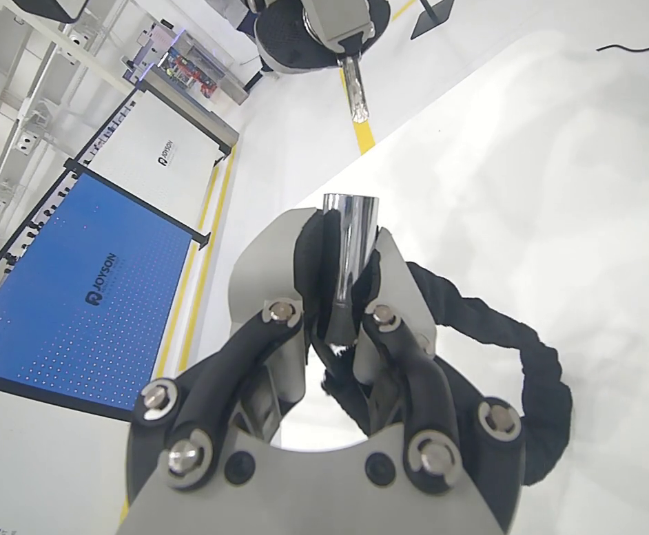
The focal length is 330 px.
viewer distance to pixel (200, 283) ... 2.56 meters.
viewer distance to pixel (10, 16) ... 3.75 meters.
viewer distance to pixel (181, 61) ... 4.12 meters.
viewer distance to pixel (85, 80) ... 4.53 meters.
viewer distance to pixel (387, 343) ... 0.08 meters.
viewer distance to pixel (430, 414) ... 0.07 meters.
